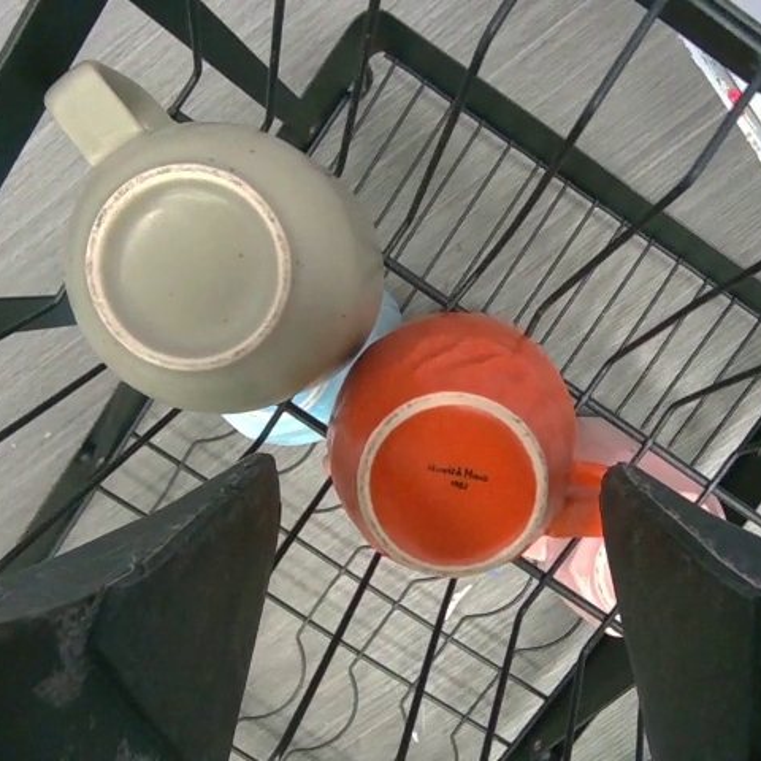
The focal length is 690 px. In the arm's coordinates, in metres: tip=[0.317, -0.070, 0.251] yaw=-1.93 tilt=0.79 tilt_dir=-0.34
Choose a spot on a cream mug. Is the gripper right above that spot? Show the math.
Cream mug: pixel (224, 281)
Going straight down, the gripper lands at: (437, 472)
Gap right in the picture: about -0.041 m
Gap up in the picture: about 0.040 m
Picture right, in the arm's axes = (cos(yaw), sin(yaw)) = (cos(-1.93), sin(-1.93)) = (-0.352, -0.936)
Picture up, in the arm's axes = (-sin(yaw), cos(yaw)) = (0.936, -0.352)
Move = gap right * picture right + gap up * picture up = -0.041 * (-0.352, -0.936) + 0.040 * (0.936, -0.352) = (0.052, 0.024) m
Target = tip + move = (0.317, -0.070) + (0.052, 0.024) = (0.369, -0.046) m
Length of the move = sqrt(0.052^2 + 0.024^2) = 0.057 m
Lined up (within 0.02 m)? 0.057 >= 0.02, so no
